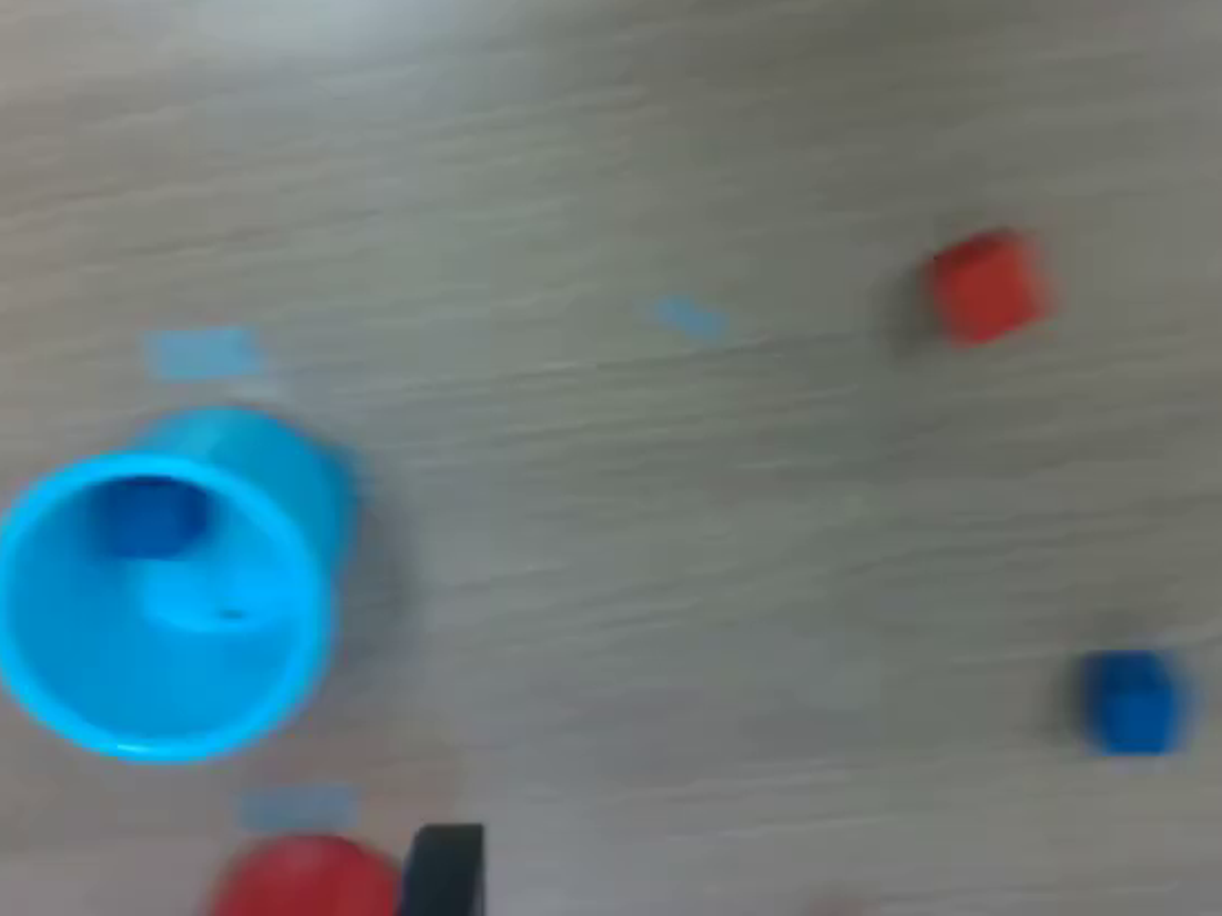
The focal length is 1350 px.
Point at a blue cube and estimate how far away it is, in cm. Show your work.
Location: (1136, 695)
Opposite edges: (1135, 650), (1135, 755)
Span in pixels = 755 - 650 = 105 px
Real span: about 3.7 cm
Depth = focal length * real span / span in pixels = 1350 * 3.7 / 105 = 47.6 cm
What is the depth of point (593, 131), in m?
0.422
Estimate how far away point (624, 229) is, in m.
0.432
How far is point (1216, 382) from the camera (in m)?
0.446
